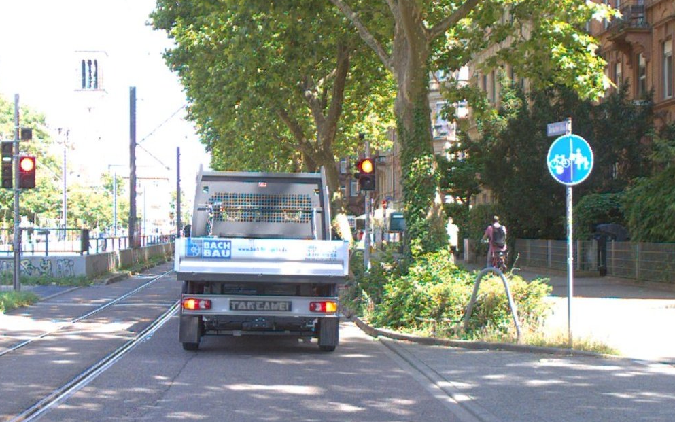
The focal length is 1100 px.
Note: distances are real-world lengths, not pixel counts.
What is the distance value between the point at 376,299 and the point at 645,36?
26255 mm

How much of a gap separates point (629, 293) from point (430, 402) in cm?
1446

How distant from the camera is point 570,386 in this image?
35.3ft

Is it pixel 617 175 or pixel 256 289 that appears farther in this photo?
pixel 617 175

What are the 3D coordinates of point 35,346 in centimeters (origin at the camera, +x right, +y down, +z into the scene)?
(-399, 171, 1426)

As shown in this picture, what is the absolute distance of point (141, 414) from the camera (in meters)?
9.16

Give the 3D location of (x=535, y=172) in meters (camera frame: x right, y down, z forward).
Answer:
(6.30, -1.18, 35.49)

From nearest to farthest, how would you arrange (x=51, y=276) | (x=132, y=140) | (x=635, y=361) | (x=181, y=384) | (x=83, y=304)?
(x=181, y=384), (x=635, y=361), (x=83, y=304), (x=51, y=276), (x=132, y=140)

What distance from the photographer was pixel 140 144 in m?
44.8

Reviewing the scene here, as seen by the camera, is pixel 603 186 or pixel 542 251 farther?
pixel 542 251

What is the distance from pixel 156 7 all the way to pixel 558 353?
2927 cm

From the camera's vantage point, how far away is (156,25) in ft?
124

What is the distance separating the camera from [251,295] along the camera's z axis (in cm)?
1534

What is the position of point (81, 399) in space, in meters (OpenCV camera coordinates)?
(-2.33, 1.64, 9.88)

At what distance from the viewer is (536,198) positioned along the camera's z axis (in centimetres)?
3560

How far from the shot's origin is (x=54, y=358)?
13.0 meters

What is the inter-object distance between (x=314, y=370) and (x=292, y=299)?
1433mm

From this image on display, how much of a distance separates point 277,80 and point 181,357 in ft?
67.5

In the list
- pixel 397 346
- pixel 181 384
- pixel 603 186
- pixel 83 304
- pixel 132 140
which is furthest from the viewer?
pixel 132 140

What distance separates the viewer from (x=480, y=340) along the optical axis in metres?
14.6

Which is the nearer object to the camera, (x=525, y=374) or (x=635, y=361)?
(x=525, y=374)

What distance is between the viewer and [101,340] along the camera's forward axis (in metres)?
15.2

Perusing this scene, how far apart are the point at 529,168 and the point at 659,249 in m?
8.92
